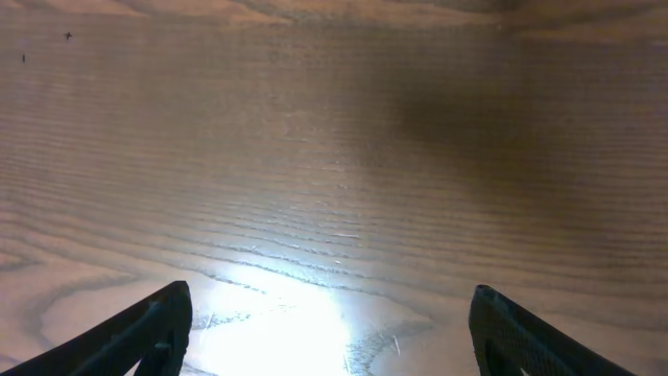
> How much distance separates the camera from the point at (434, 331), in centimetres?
Somewhere near 21.0 cm.
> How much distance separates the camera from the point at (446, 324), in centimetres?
Somewhere near 20.9 cm.
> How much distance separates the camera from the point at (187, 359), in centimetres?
Somewhere near 22.9 cm.
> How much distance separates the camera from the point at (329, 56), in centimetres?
Somewhere near 21.8 cm.
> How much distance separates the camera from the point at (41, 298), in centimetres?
Somewhere near 24.1 cm.
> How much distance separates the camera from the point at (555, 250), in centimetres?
Somewhere near 20.2 cm.
